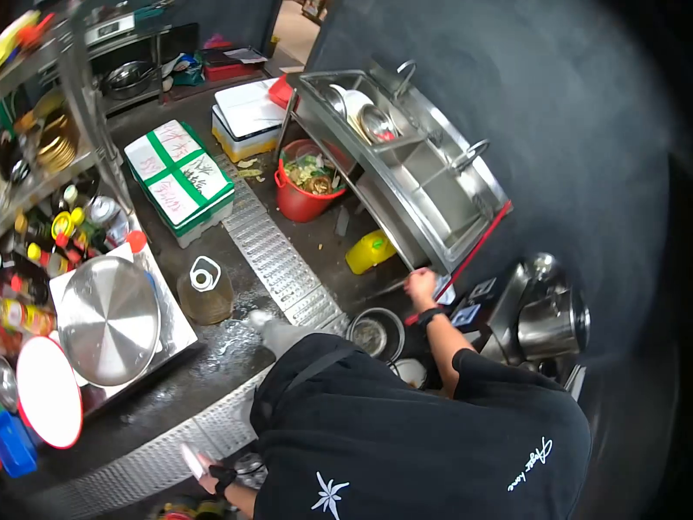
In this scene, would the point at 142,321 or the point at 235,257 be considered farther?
the point at 235,257

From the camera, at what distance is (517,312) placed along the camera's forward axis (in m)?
1.098

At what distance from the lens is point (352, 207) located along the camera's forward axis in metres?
1.894

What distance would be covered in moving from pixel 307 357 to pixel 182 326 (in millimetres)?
335

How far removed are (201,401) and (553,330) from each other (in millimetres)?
1790

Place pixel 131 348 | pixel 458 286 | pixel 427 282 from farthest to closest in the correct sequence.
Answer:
pixel 458 286, pixel 427 282, pixel 131 348

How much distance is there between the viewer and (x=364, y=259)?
156.9cm

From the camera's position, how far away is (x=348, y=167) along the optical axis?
1282mm

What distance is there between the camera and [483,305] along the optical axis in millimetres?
1200

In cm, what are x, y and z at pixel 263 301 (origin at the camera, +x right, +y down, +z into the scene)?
(-47.1, 23.5, 145.5)

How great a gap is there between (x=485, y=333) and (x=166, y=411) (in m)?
1.617

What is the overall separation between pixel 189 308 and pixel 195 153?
83.1 centimetres

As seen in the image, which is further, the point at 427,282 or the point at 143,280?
the point at 427,282

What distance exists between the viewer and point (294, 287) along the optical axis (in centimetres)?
155.1

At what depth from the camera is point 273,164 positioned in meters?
1.695

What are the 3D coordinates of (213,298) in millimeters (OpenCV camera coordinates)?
(-547, 159, 996)

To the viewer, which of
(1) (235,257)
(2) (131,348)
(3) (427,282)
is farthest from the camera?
(1) (235,257)

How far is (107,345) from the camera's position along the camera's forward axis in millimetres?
382

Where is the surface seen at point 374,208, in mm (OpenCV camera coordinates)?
(138, -257, 1307)

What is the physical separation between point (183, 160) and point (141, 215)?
412 millimetres

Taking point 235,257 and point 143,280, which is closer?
point 143,280

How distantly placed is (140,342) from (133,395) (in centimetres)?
98.6

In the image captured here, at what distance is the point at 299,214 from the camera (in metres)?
1.681
